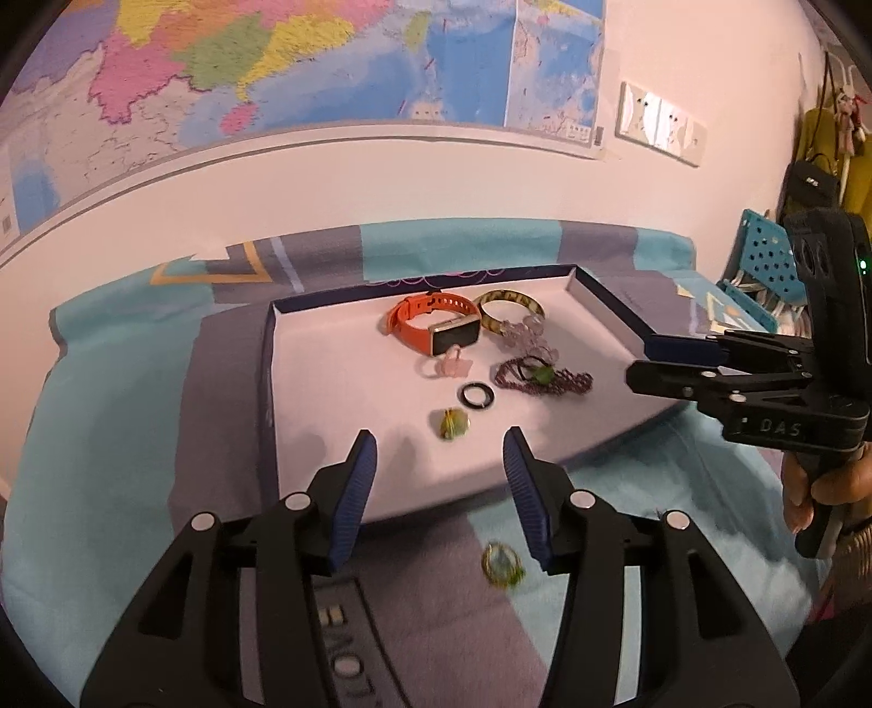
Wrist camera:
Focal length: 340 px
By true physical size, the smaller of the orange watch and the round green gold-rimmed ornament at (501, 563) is the round green gold-rimmed ornament.
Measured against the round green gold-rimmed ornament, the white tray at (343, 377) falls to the left in the image.
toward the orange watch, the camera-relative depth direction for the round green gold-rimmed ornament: farther
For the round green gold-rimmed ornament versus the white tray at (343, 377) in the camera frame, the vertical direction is down.
